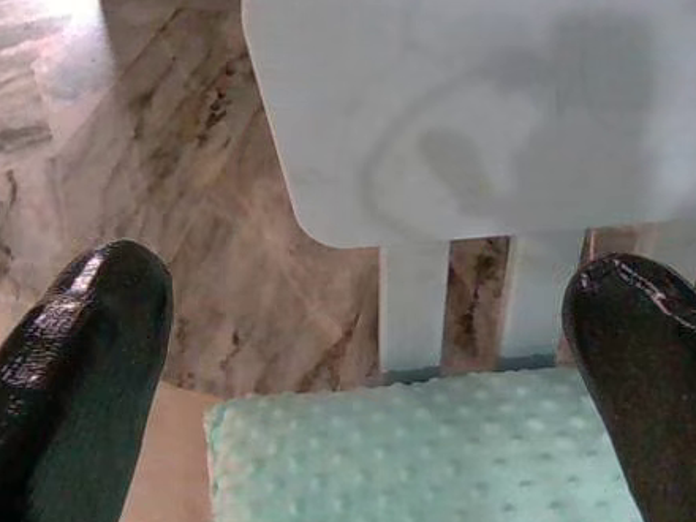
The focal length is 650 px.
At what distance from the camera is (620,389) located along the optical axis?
90 millimetres

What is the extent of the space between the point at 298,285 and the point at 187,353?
0.184 meters

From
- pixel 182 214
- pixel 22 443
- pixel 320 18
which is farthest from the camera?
pixel 182 214

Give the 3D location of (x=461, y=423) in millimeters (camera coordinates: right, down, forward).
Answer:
(73, 105, 426)

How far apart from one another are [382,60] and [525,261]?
7.28 inches

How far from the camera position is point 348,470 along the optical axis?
1.347ft

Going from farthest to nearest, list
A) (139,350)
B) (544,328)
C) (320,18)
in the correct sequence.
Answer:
(544,328)
(320,18)
(139,350)

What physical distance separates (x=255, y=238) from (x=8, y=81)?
26.20 inches

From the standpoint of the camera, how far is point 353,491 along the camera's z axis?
1.320 feet

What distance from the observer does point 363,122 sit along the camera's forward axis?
13.75 inches

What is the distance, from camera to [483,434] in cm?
42.0

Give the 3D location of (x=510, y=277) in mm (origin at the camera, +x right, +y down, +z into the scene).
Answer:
(113, 11, 453)

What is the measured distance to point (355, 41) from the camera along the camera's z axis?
319mm

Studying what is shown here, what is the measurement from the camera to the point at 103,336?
76 mm

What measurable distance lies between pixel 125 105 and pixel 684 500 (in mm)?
1246

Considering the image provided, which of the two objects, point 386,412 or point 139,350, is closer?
point 139,350

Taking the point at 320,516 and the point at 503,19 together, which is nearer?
the point at 503,19

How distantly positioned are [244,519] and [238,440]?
5.5 cm

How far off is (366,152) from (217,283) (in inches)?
24.80

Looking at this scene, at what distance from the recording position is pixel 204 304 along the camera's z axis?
93.2cm

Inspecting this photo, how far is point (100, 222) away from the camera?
102.4 centimetres

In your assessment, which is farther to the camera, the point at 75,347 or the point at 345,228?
the point at 345,228

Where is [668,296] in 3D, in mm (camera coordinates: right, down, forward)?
(41, 5, 84)
